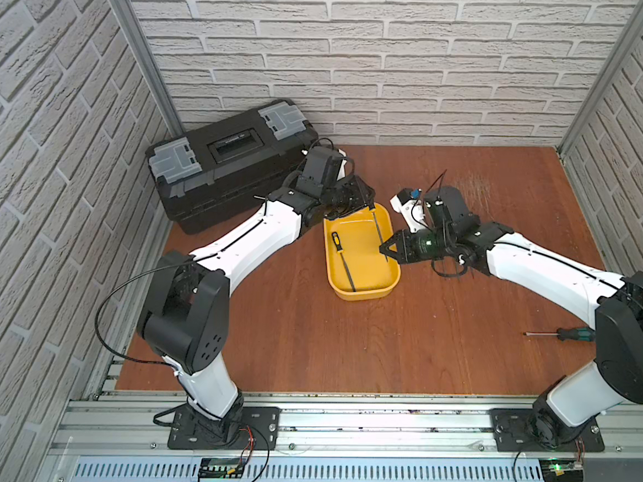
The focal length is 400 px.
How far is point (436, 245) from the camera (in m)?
0.73
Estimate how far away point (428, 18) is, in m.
0.96
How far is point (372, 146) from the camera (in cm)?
124.0
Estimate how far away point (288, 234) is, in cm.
61.5
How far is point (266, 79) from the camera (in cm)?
109.2
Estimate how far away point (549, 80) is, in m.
1.09
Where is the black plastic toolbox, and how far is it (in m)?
(220, 174), 0.941 m
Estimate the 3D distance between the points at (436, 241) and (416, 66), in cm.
53.2
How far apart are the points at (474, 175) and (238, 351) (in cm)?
77.5
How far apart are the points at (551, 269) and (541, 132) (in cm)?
80.4
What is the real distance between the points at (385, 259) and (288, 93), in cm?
56.6
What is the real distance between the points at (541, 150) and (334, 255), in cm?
73.4
